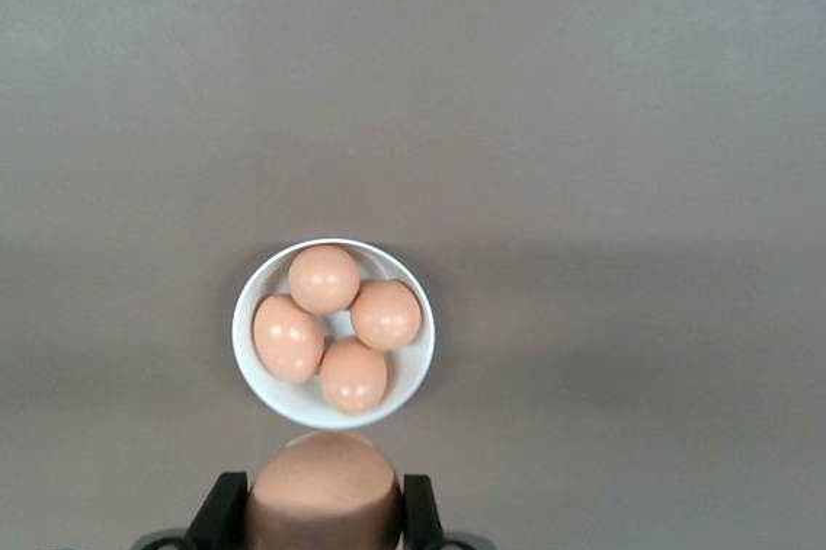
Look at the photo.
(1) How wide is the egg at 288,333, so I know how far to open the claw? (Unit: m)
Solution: About 0.048 m.
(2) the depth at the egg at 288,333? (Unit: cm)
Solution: About 33.1 cm.
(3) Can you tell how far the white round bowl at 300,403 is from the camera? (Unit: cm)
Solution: About 35.0 cm.
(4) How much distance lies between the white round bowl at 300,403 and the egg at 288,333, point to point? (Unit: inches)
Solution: About 1.9 in.
